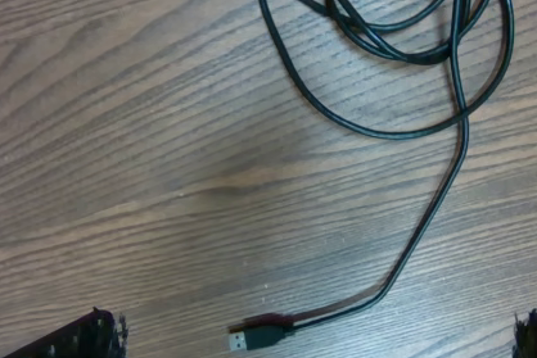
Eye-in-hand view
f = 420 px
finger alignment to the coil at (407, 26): 0.054 metres to the right and 0.048 metres up
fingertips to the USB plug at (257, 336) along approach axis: 0.151 metres
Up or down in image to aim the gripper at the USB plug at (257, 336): Down
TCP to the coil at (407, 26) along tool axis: 0.219 metres
